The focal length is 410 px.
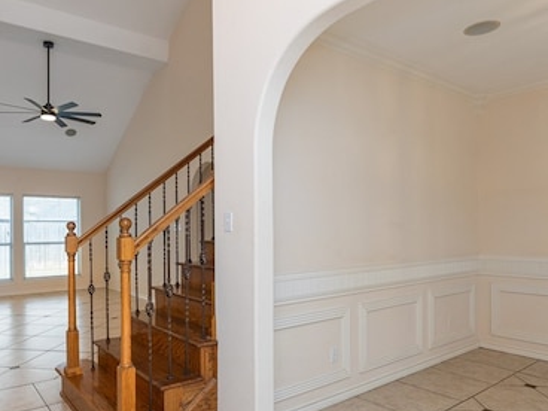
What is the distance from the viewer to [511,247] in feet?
14.8

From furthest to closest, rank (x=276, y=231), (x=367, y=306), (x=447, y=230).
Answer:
(x=447, y=230) > (x=367, y=306) > (x=276, y=231)

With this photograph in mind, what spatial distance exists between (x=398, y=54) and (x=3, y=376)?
4.28 metres

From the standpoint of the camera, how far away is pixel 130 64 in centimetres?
609

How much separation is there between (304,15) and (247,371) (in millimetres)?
1801

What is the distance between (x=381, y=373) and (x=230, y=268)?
184cm

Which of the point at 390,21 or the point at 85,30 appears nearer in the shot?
the point at 390,21

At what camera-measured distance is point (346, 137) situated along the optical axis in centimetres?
328

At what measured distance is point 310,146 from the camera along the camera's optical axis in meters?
3.03

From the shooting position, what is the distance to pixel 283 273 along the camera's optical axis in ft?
9.12

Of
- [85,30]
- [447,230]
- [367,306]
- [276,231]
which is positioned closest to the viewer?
[276,231]

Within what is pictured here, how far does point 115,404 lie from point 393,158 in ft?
9.36

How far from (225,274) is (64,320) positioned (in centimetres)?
415

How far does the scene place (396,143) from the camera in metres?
3.72

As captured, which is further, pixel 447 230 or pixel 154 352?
pixel 447 230

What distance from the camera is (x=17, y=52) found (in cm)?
545

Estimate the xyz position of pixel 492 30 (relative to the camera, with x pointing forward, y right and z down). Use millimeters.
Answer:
(3277, 1539, -1243)

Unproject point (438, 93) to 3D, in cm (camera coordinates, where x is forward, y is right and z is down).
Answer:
(423, 153, -105)

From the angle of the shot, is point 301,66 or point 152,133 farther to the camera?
point 152,133

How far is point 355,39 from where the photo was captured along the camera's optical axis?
10.6ft

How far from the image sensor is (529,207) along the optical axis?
4.44 meters

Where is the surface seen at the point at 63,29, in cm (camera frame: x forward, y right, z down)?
(505, -265, -220)

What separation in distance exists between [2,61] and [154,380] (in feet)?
17.6
